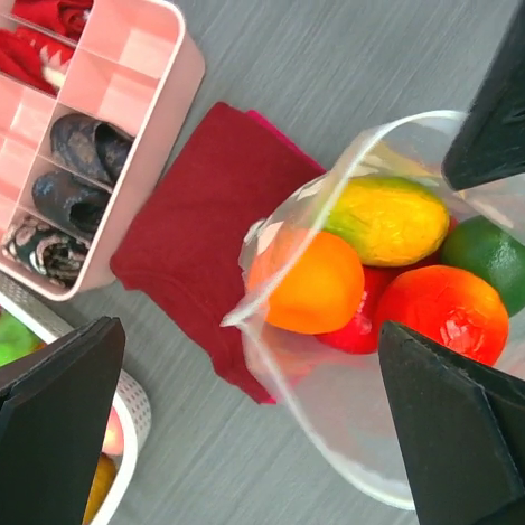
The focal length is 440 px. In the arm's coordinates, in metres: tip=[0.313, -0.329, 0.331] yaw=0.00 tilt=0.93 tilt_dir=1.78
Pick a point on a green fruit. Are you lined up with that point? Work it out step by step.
Green fruit: at (476, 246)
Going straight down, the gripper lands at: (306, 304)
Offset right in the picture ≈ 0.105 m
Offset up in the picture ≈ 0.037 m
Picture right, in the arm's axes = (cos(yaw), sin(yaw)) = (cos(0.00), sin(0.00)) = (1.000, 0.000)
Picture up, in the arm's axes = (-sin(yaw), cos(yaw)) = (0.000, 1.000)
Move = offset right · picture right + offset up · picture up = 0.105 · (1.000, 0.000) + 0.037 · (0.000, 1.000) = (0.105, 0.037) m
New position = tip + move = (0.313, -0.329) + (0.105, 0.037) = (0.418, -0.292) m
Distance to move = √(0.105² + 0.037²) = 0.111 m
Lined up (within 0.02 m)? 0.111 ≥ 0.02, so no
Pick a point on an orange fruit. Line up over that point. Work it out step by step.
Orange fruit: at (449, 305)
Going straight down, the gripper lands at: (306, 304)
Offset right in the picture ≈ 0.083 m
Offset up in the picture ≈ 0.001 m
Picture right, in the arm's axes = (cos(yaw), sin(yaw)) = (cos(0.00), sin(0.00)) = (1.000, 0.000)
Picture up, in the arm's axes = (-sin(yaw), cos(yaw)) = (0.000, 1.000)
Move = offset right · picture right + offset up · picture up = 0.083 · (1.000, 0.000) + 0.001 · (0.000, 1.000) = (0.083, 0.001) m
New position = tip + move = (0.313, -0.329) + (0.083, 0.001) = (0.396, -0.328) m
Distance to move = √(0.083² + 0.001²) = 0.083 m
Lined up to begin with (within 0.02 m)? 0.083 ≥ 0.02, so no
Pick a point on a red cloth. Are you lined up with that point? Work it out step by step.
Red cloth: at (234, 172)
Going straight down, the gripper lands at: (306, 304)
Offset right in the picture ≈ -0.094 m
Offset up in the picture ≈ 0.122 m
Picture right, in the arm's axes = (cos(yaw), sin(yaw)) = (cos(0.00), sin(0.00)) = (1.000, 0.000)
Picture up, in the arm's axes = (-sin(yaw), cos(yaw)) = (0.000, 1.000)
Move = offset right · picture right + offset up · picture up = -0.094 · (1.000, 0.000) + 0.122 · (0.000, 1.000) = (-0.094, 0.122) m
New position = tip + move = (0.313, -0.329) + (-0.094, 0.122) = (0.219, -0.207) m
Distance to move = √((-0.094)² + 0.122²) = 0.154 m
Lined up (within 0.02 m)? 0.154 ≥ 0.02, so no
